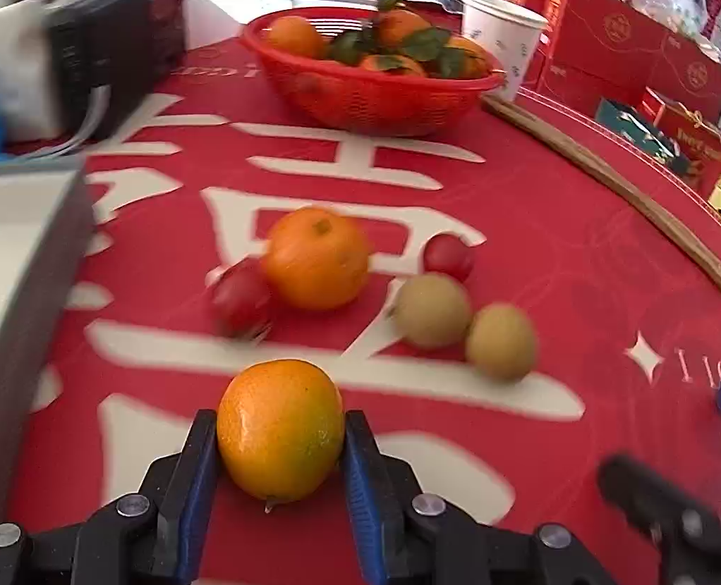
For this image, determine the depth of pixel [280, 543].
It's 103 mm away.
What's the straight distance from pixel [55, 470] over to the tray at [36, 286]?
Just about 61 mm.
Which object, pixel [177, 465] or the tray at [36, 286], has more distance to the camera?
The tray at [36, 286], I'd say.
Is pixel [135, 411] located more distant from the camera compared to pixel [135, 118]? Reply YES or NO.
NO.
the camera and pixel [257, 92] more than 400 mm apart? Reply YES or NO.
NO.
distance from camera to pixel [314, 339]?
Pixel [314, 339] sits about 149 mm away.
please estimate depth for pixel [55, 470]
Approximately 100 mm.
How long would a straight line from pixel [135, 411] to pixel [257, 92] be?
The distance is about 236 mm.
